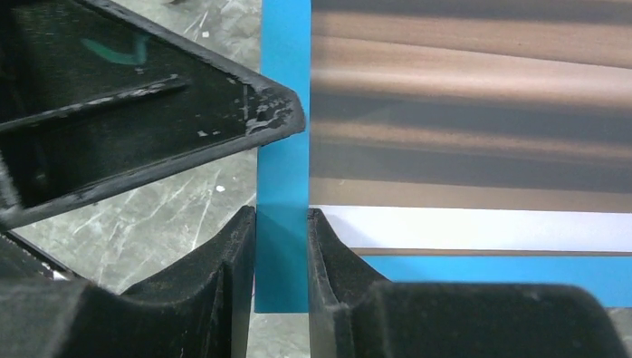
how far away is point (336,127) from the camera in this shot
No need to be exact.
0.16 m.
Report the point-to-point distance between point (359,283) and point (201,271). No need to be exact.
0.03 m.
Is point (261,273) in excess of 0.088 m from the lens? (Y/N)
Y.
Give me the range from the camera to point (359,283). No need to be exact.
0.08 m.
